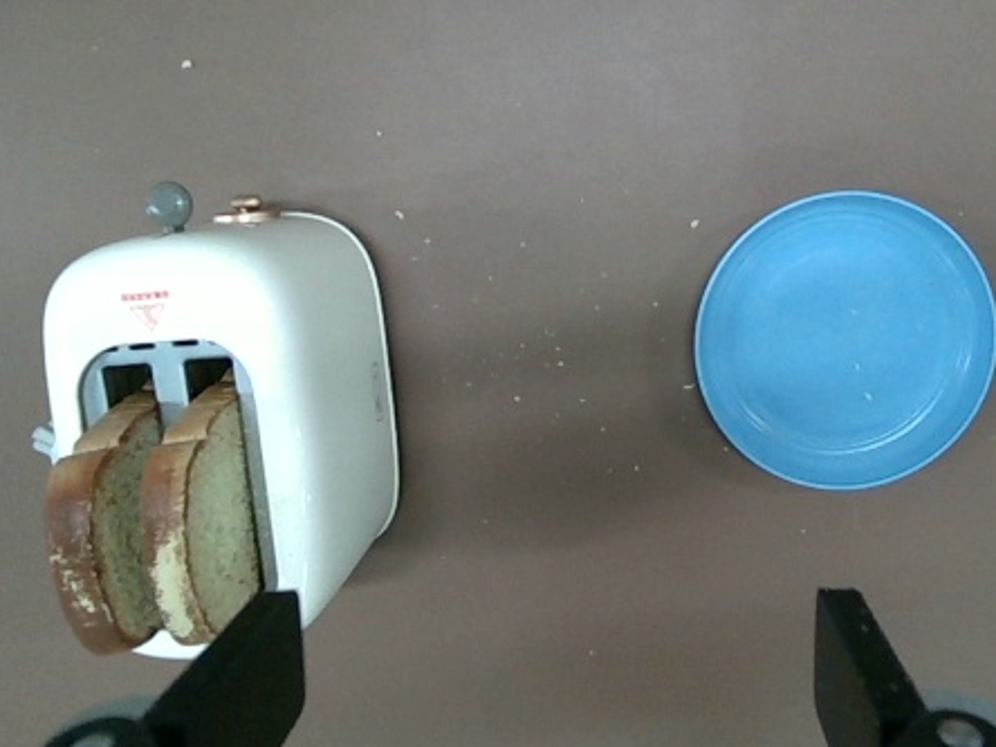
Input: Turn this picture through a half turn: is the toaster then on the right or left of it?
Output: right
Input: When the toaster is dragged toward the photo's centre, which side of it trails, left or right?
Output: left
